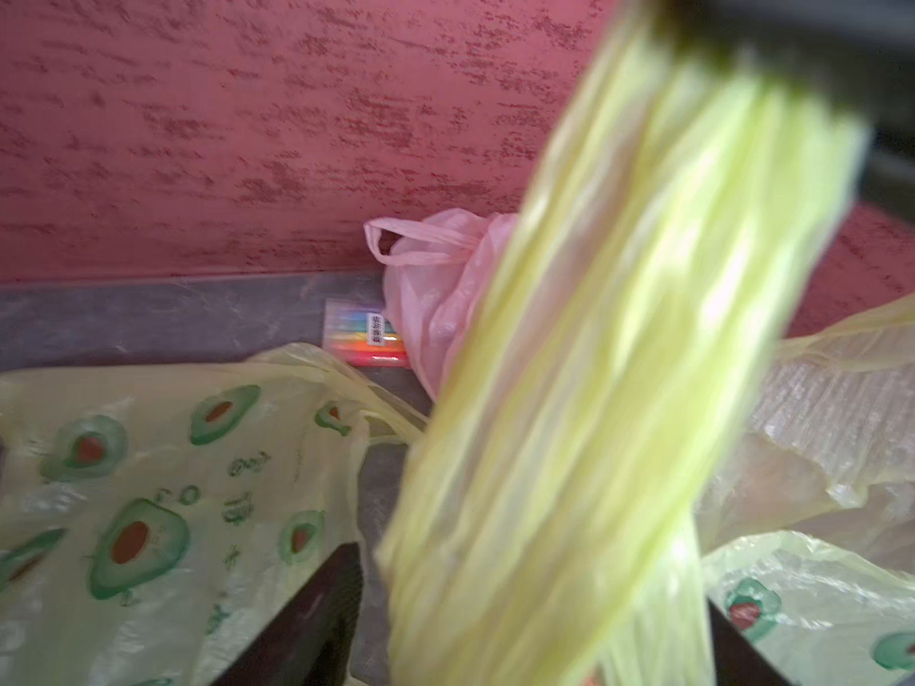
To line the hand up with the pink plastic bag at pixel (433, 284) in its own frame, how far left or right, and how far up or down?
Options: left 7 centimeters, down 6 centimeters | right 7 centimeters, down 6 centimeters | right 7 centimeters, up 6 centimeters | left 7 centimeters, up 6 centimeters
left 7 centimeters, down 6 centimeters

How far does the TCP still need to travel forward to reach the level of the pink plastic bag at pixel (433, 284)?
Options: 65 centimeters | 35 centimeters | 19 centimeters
35 centimeters

